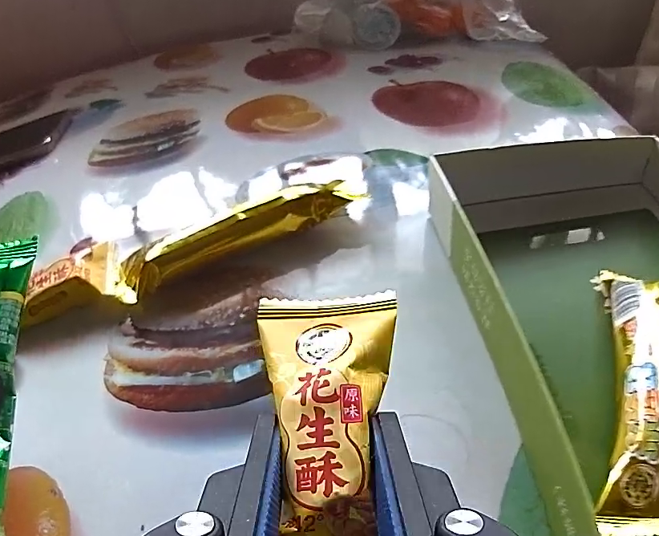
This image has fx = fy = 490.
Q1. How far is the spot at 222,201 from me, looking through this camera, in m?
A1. 0.29 m

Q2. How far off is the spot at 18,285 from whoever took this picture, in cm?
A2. 15 cm

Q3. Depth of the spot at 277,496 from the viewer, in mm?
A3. 92 mm

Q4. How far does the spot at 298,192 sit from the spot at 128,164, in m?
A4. 0.16 m

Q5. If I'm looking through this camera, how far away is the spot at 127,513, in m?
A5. 0.16 m

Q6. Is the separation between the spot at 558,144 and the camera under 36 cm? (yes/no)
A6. Yes

